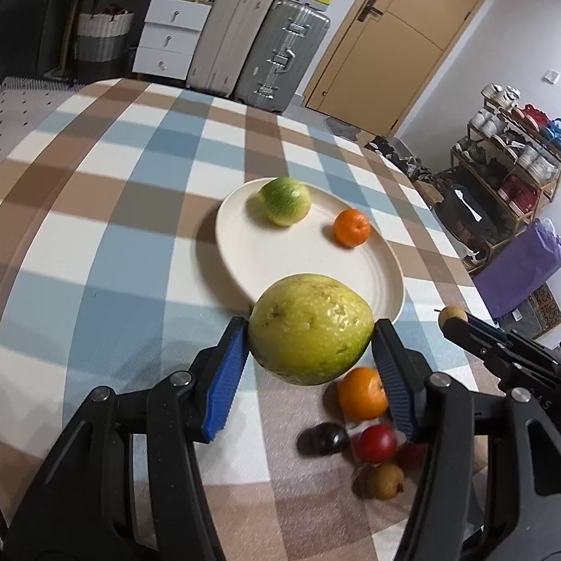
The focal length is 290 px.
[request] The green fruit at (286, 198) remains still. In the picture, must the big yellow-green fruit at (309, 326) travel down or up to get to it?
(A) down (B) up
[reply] (B)
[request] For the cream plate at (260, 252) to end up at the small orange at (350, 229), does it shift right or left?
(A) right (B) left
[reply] (A)
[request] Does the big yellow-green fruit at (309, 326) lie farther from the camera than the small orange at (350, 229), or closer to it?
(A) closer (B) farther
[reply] (A)
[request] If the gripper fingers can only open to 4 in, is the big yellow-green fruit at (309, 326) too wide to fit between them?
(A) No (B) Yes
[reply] (A)
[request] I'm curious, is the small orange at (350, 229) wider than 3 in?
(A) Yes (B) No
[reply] (B)
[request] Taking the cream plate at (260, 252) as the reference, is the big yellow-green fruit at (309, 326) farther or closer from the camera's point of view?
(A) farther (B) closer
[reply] (B)
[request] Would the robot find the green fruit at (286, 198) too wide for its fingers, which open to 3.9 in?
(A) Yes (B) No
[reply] (B)
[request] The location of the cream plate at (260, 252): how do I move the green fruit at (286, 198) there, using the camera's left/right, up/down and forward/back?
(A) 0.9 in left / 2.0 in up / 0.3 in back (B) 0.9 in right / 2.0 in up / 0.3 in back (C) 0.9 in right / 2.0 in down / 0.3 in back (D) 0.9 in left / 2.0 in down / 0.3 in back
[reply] (D)
